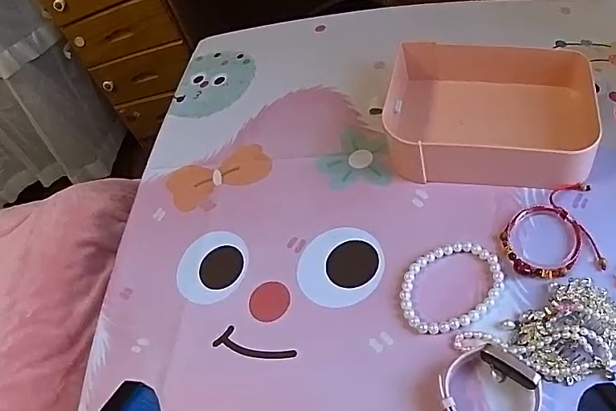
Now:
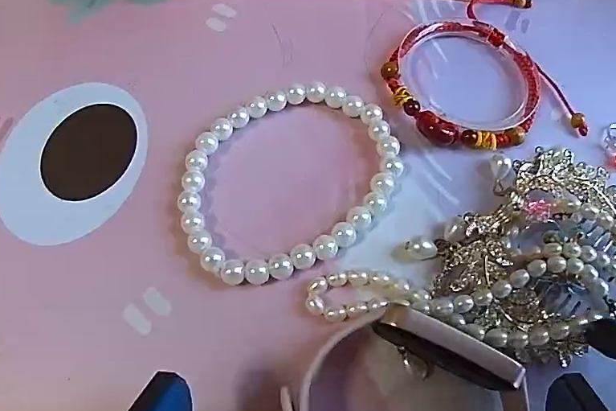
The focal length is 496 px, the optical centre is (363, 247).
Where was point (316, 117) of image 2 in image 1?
[466, 258]
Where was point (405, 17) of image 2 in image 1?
[516, 201]
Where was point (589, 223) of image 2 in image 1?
[588, 317]
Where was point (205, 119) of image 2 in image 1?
[413, 255]
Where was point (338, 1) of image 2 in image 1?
[481, 191]
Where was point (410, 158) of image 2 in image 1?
[508, 281]
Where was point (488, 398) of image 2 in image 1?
[529, 393]
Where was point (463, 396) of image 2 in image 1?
[517, 391]
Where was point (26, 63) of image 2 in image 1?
[309, 208]
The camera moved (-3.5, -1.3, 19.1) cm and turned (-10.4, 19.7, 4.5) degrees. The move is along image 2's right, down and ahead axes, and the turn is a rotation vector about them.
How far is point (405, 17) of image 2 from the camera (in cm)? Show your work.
In image 1: (516, 201)
Lens distortion: too large to triangulate
Estimated depth ≈ 19.4 cm
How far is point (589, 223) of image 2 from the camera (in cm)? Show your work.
In image 1: (588, 317)
Lens distortion: too large to triangulate
Estimated depth ≈ 14.8 cm
